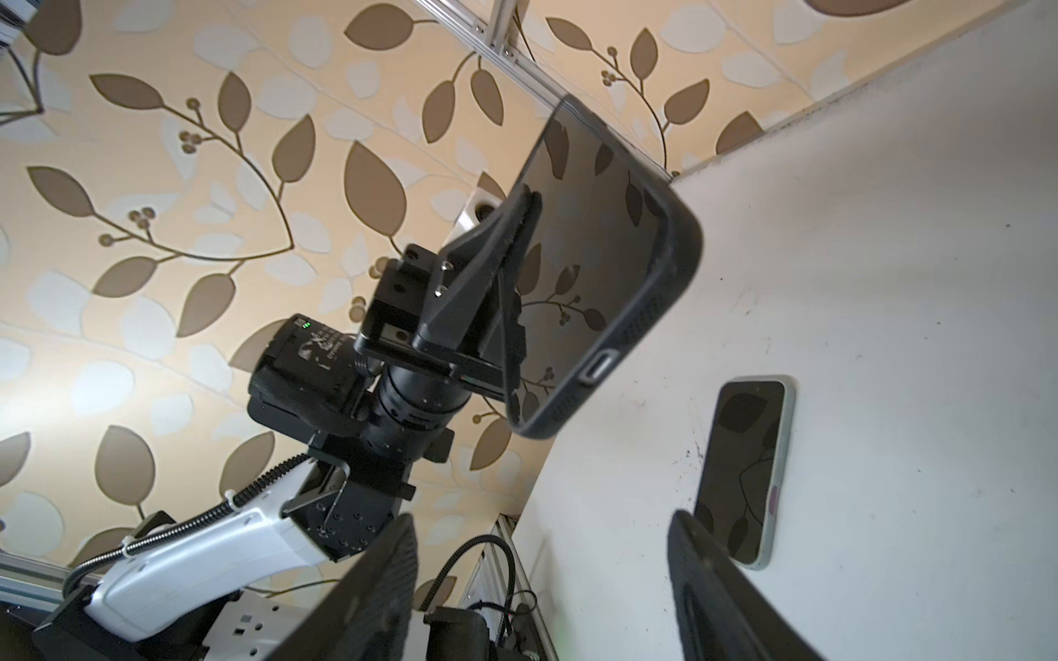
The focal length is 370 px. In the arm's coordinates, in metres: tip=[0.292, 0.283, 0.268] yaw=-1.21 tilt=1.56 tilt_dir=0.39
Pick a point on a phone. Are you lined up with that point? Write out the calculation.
Phone: pixel (595, 229)
Spot straight below the gripper: below the picture
Error right in the picture ≈ 0.059 m
Error up in the picture ≈ 0.046 m
Picture right, in the arm's axes = (cos(yaw), sin(yaw)) = (cos(-1.21), sin(-1.21)) = (0.353, -0.936)
Picture up, in the arm's axes = (-sin(yaw), cos(yaw)) = (0.936, 0.353)
Move = error right × picture right + error up × picture up = 0.059 × (0.353, -0.936) + 0.046 × (0.936, 0.353) = (0.064, -0.039) m
Target = tip + move = (0.292, 0.283) + (0.064, -0.039) = (0.356, 0.244) m
Length of the move = √(0.064² + (-0.039)²) = 0.075 m
Lined up (within 0.02 m)? 0.075 ≥ 0.02, so no
